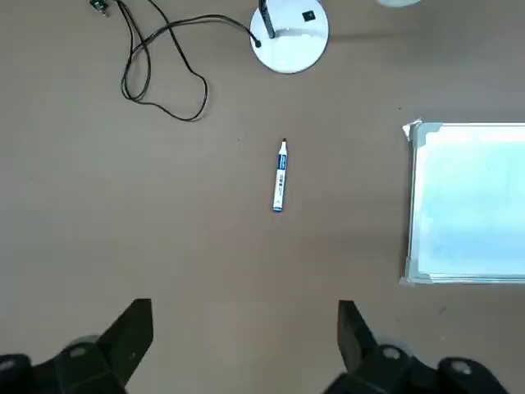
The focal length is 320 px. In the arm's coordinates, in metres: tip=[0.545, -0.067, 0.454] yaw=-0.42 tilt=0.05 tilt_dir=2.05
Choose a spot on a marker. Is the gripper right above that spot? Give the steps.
Marker: pixel (279, 176)
Going straight down, the gripper lands at: (272, 205)
Error right in the image: about 0.013 m
Error up in the image: about 0.053 m
Image right, in the arm's axes = (cos(yaw), sin(yaw)) = (cos(-0.42), sin(-0.42)) = (0.913, -0.408)
Image up, in the arm's axes = (-sin(yaw), cos(yaw)) = (0.408, 0.913)
Move = error right * image right + error up * image up = 0.013 * (0.913, -0.408) + 0.053 * (0.408, 0.913) = (0.033, 0.043) m
New position = tip + move = (0.545, -0.067) + (0.033, 0.043) = (0.578, -0.024) m
Distance to move = sqrt(0.033^2 + 0.043^2) = 0.054 m
Lined up (within 0.02 m)? 0.054 >= 0.02, so no
